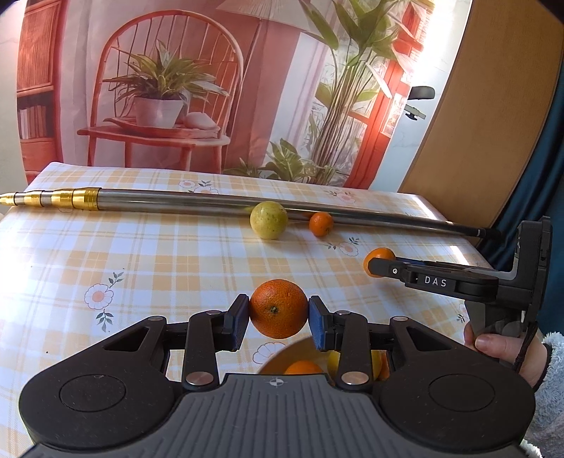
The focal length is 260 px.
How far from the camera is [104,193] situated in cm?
28.6

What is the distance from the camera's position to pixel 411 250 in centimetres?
41.1

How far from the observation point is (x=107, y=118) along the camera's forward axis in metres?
0.572

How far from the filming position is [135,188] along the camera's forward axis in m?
0.355

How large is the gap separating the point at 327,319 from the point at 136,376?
0.259 feet

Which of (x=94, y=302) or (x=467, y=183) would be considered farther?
(x=467, y=183)

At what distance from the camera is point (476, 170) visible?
558mm

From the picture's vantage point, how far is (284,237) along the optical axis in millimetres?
351

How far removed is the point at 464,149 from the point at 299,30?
54.3cm

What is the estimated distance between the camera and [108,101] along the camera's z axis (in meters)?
0.539

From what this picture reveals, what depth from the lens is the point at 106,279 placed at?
22.4cm

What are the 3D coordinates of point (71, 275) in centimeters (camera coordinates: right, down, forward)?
(-21.2, 4.0, 21.1)

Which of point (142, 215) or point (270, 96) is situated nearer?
point (142, 215)

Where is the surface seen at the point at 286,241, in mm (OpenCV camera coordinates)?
(14, 5, 346)

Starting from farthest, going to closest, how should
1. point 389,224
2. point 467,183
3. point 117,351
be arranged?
point 467,183, point 389,224, point 117,351

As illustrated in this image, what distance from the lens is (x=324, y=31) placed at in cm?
52.7

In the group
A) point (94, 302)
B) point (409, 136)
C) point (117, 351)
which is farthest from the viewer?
point (409, 136)

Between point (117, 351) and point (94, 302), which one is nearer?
point (117, 351)

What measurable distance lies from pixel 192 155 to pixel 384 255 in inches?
24.26

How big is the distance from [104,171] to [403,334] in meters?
0.480

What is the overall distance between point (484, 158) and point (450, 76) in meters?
0.241

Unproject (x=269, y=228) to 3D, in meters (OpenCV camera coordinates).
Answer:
(-0.008, -0.011, 0.317)

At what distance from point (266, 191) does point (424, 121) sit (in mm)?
831
